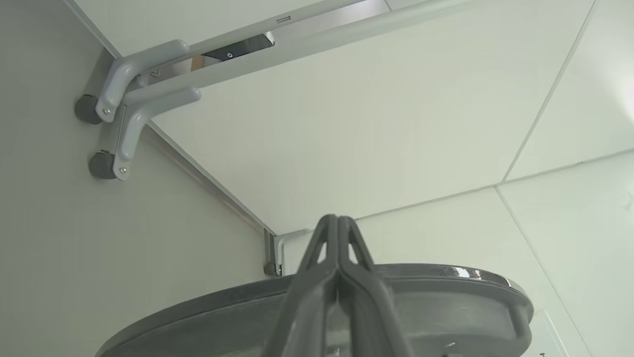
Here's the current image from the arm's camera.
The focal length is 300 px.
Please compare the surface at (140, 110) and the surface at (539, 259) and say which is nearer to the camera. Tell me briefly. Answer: Pretty sure it's the surface at (140, 110).
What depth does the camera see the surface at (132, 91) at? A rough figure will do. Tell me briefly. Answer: Close to 66 cm.
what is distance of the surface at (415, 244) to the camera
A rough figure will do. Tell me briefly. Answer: Maybe 109 cm.
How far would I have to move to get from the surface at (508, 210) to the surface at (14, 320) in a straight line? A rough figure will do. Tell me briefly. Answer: I get 134 cm.
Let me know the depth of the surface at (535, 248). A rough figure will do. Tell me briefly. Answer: Depth: 97 cm.
